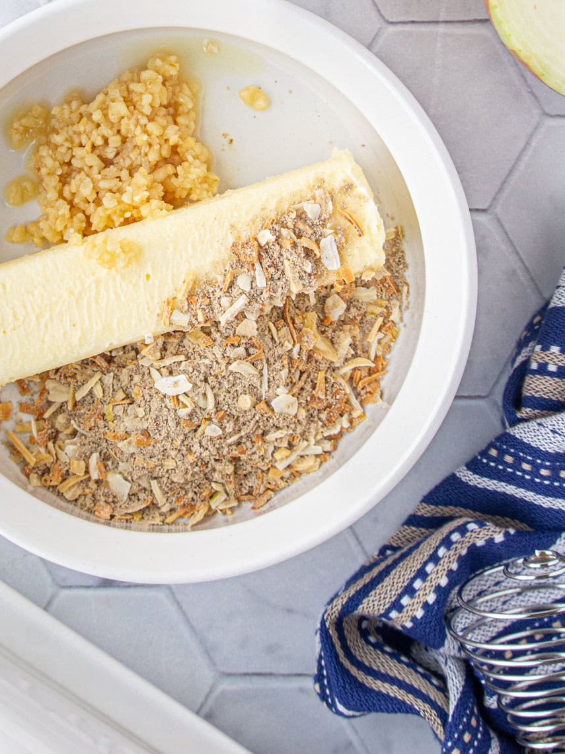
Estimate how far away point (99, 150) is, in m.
0.449
